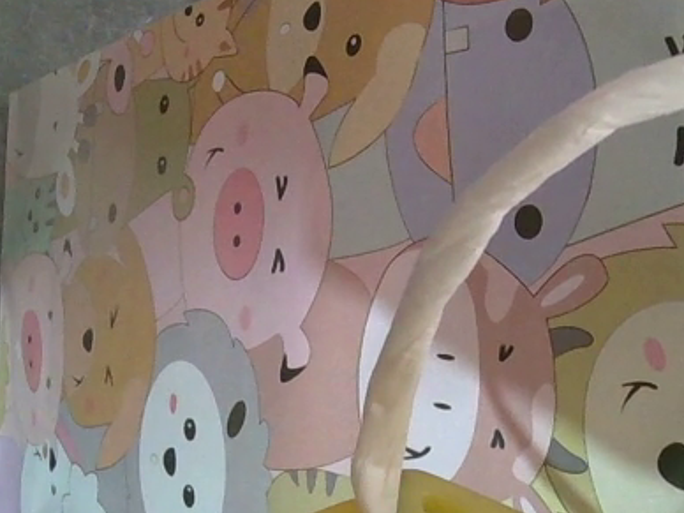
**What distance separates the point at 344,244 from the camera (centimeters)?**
15cm

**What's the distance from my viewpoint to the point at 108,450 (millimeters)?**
211mm

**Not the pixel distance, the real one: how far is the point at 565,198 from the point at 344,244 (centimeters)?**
5cm

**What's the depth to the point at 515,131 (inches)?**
5in

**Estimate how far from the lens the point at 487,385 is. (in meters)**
0.12m

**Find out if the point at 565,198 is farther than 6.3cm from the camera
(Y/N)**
Y

